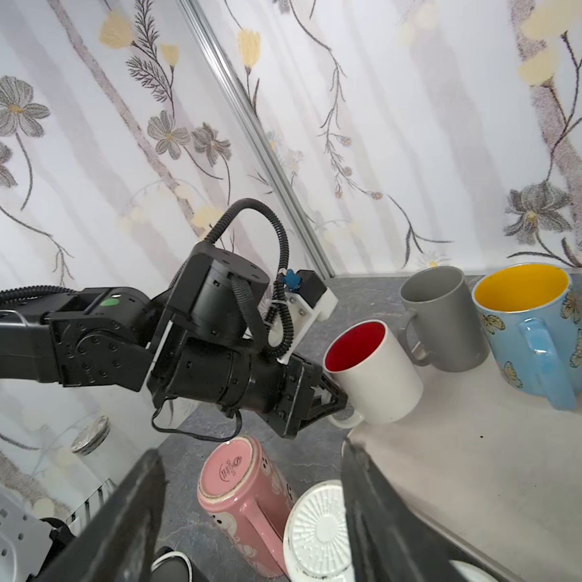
Input: State which side of the image the white mug at column 369, row 364 should be moved toward to align with the gripper.
Output: left
Input: Along the gripper's pointing axis, does a displacement of 10 cm bring the fingertips beyond the plane level with the white mug at column 369, row 364?
Output: no
Input: Does shifting the gripper leftward increase its distance from the grey mug at column 443, row 318?
Output: yes
Input: Quick check: if the gripper pushes 50 cm straight ahead, do the fingertips stop short of the grey mug at column 443, row 318?
Output: no
